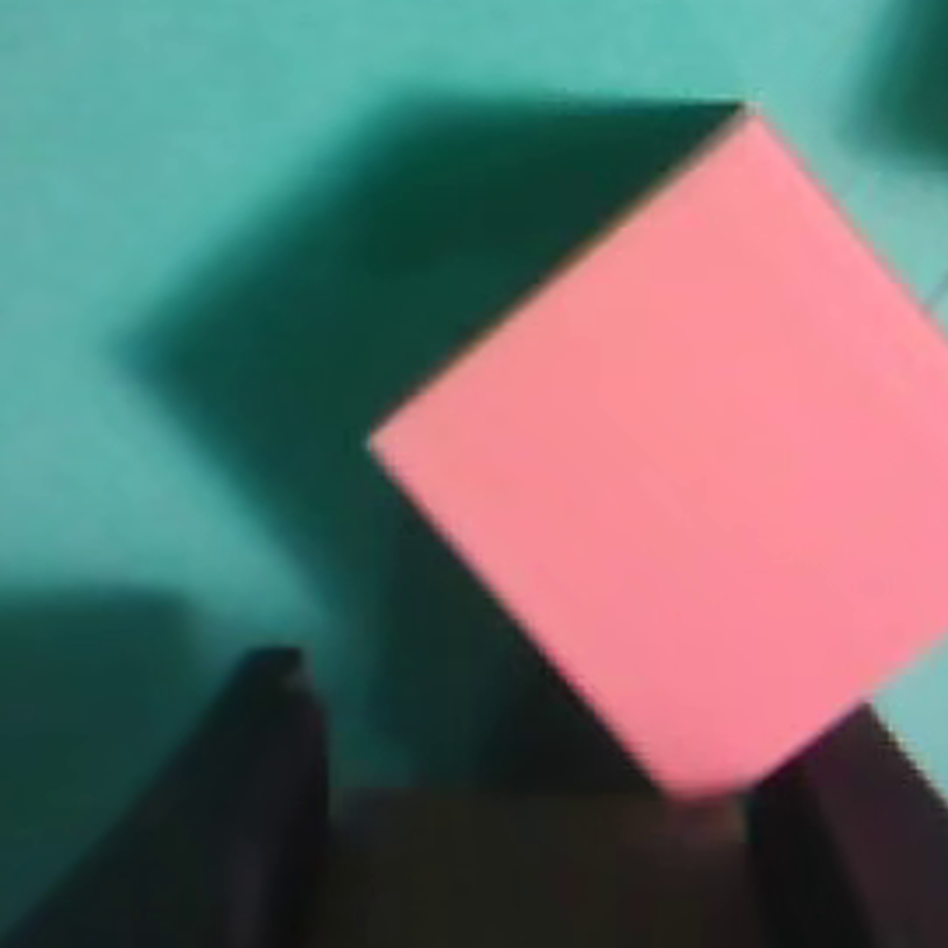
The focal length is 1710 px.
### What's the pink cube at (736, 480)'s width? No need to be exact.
approximately 3 centimeters

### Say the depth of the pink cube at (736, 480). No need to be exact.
approximately 10 centimeters

